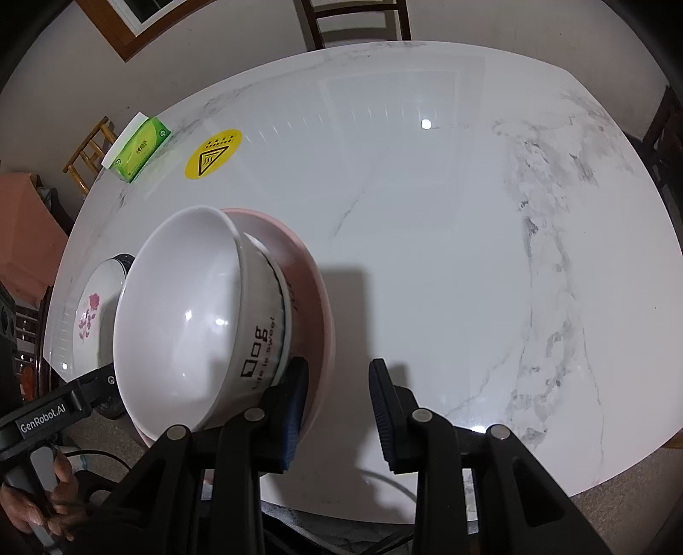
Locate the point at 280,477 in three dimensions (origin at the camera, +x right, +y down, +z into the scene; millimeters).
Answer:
(-43, 136, 159)

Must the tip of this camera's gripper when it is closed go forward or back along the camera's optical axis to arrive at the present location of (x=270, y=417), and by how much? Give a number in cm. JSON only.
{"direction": "back", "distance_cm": 5.3}

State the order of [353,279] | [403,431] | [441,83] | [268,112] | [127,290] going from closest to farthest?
1. [403,431]
2. [127,290]
3. [353,279]
4. [441,83]
5. [268,112]

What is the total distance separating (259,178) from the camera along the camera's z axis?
0.826 ft

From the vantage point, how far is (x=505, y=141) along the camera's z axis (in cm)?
20.1

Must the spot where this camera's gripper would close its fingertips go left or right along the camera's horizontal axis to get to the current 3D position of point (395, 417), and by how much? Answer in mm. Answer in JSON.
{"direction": "right", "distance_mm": 18}

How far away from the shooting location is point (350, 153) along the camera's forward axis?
23.4 centimetres

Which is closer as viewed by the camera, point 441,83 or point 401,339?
point 401,339

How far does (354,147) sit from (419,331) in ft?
0.62

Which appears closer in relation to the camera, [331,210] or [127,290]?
[127,290]

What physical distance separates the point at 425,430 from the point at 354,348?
0.359ft

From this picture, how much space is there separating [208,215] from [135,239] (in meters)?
0.28

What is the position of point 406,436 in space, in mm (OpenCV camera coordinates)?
(21, 44, 71)

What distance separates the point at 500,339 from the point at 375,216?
134 mm

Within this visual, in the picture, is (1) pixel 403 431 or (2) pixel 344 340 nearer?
(1) pixel 403 431

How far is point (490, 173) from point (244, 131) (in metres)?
0.31

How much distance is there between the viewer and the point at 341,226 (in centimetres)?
20.9

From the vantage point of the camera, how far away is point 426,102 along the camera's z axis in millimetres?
241

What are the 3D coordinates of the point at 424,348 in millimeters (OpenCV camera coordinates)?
(58, 36, 166)

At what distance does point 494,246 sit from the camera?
17.4 centimetres

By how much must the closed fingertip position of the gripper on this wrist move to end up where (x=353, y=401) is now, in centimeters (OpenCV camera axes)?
(1.0, 3.5, 3.7)

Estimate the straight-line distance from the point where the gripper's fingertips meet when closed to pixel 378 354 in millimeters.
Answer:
51

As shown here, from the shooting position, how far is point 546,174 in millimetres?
180

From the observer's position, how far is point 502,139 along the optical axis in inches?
7.97

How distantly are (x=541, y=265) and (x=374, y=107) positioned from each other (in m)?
0.25

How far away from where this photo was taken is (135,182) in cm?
35.3

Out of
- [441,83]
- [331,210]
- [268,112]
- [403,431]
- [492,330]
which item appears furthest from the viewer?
[268,112]
